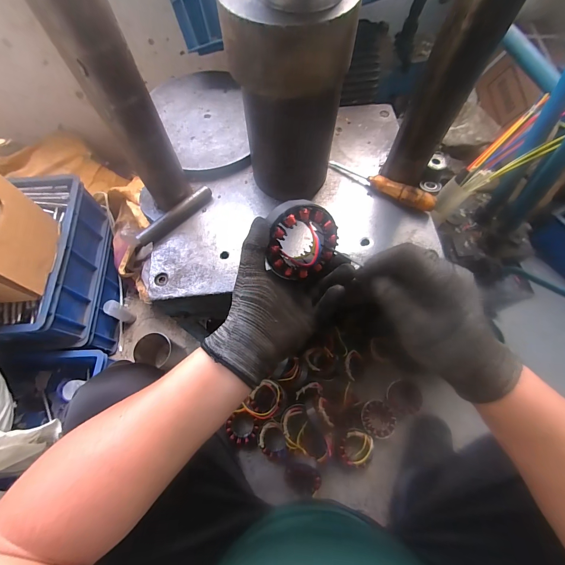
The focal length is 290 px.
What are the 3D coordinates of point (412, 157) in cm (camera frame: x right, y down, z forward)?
(19.8, -19.1, 43.9)

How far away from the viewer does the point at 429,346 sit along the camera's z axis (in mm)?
233

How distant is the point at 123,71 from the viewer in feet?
0.987

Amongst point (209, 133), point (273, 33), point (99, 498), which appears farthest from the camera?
point (209, 133)

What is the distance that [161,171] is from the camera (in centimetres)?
42.7

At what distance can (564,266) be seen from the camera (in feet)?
2.810

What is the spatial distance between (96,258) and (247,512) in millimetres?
699

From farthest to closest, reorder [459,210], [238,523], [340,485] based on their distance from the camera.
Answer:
[340,485], [459,210], [238,523]

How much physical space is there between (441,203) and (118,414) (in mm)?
581

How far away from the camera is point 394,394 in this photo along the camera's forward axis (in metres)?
0.759

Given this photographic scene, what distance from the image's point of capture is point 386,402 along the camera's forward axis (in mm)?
759

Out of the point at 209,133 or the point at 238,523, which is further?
the point at 209,133

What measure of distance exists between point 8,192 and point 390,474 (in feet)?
3.262

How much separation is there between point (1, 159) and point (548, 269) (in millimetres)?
1676

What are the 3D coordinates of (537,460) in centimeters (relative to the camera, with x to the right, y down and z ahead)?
(21.1, 14.8, 23.8)

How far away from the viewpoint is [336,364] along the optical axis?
0.739m

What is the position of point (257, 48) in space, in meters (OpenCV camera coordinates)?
(-0.025, -0.227, 0.279)

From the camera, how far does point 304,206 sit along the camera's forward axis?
0.300 m

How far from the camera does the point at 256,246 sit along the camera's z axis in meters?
0.291

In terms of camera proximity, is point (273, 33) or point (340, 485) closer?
point (273, 33)

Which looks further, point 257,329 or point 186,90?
point 186,90

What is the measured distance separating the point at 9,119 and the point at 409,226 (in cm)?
117.0

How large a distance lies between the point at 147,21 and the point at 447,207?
2.779 feet
